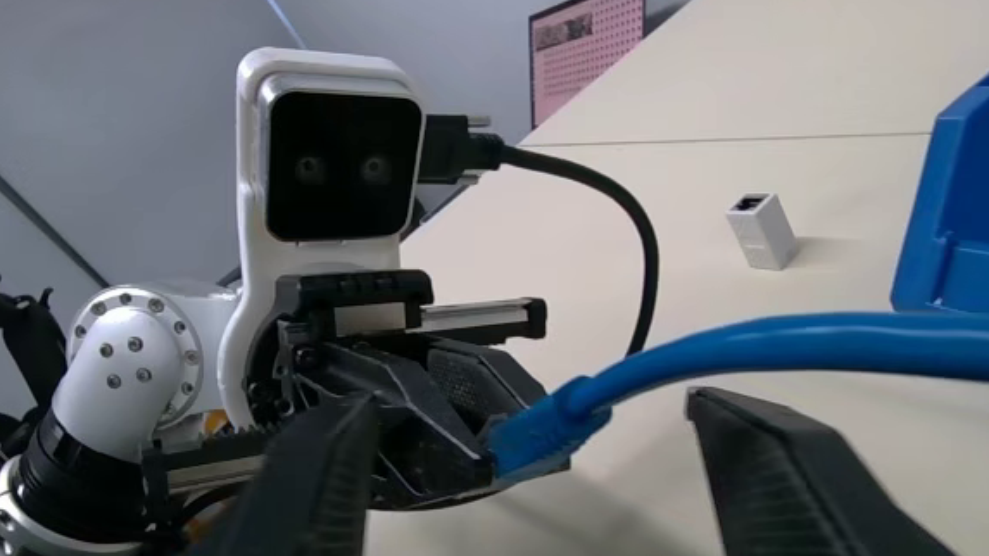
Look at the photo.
I'd like the distance from the camera to the white coupler at pixel (762, 228). Tell me briefly. The camera sees the white coupler at pixel (762, 228) at a depth of 31.0 cm.
Longest side of the white coupler at pixel (762, 228) — how long? Tell me briefly. The overall length of the white coupler at pixel (762, 228) works out to 3.9 cm.
